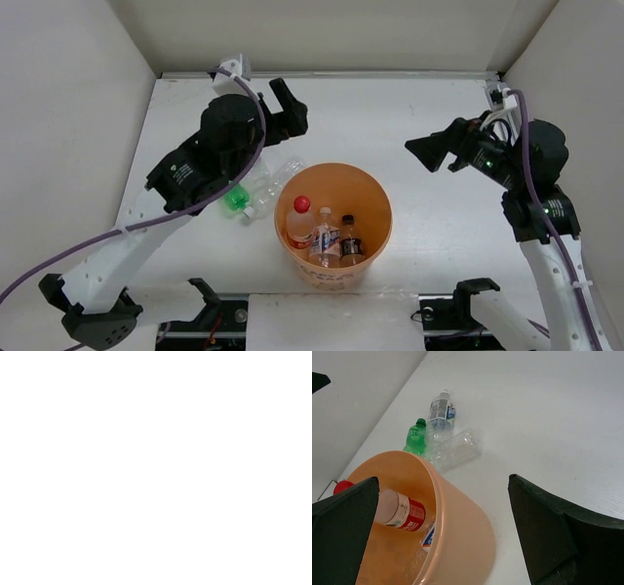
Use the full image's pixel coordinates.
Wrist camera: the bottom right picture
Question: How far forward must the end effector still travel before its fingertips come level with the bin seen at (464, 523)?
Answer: 4.3 cm.

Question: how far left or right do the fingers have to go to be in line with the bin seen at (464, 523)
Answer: Right 2.4 cm.

